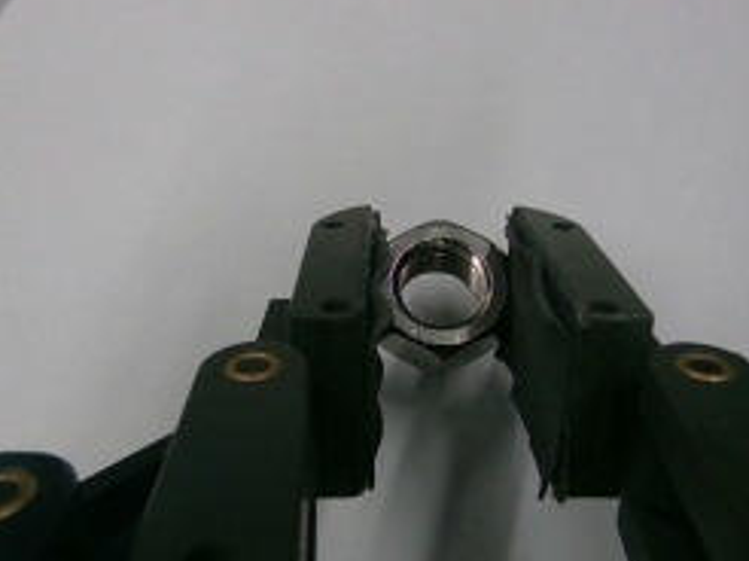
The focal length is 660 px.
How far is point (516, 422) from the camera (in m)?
0.109
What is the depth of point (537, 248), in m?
0.097
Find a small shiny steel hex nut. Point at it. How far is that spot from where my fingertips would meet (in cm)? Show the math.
Where the fingertips would meet: pixel (457, 304), depth ≈ 11.2 cm
Small shiny steel hex nut: pixel (436, 248), depth ≈ 10.3 cm
Forward = object depth - fingertip depth = 10.3 - 11.2 = -0.9 cm
Right of the fingertips ≈ -0.4 cm
Down from the fingertips ≈ -0.9 cm
Total distance = √(forward² + right² + down²) = √((-0.9)² + (-0.4)² + (-0.9)²) = 1.3 cm
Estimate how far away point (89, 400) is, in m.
0.116
